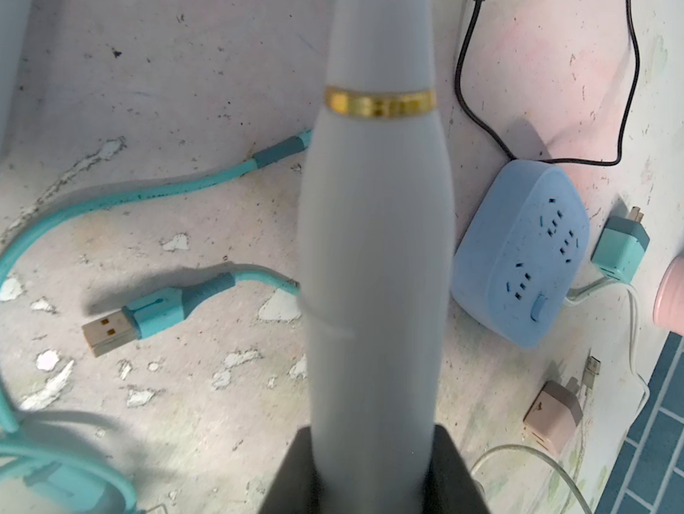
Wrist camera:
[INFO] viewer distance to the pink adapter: 13.7in
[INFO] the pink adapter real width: 1.7in
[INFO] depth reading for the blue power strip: 9.4in
